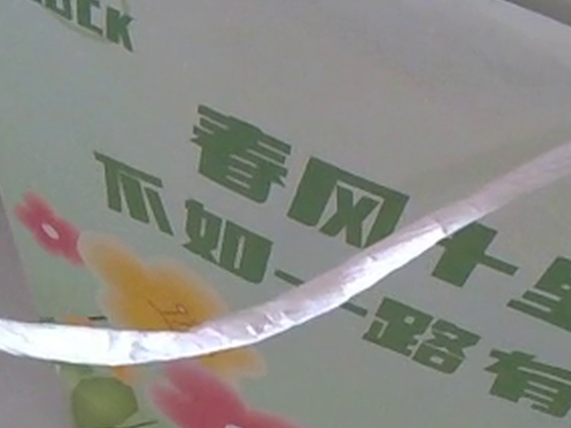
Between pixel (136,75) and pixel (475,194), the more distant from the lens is pixel (136,75).
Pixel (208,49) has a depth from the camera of 0.128 m.
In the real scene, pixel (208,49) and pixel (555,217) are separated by 0.060 m, point to point.
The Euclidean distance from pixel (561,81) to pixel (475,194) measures 0.022 m.
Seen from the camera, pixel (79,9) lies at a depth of 0.138 m.
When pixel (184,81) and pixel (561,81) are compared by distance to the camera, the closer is pixel (561,81).
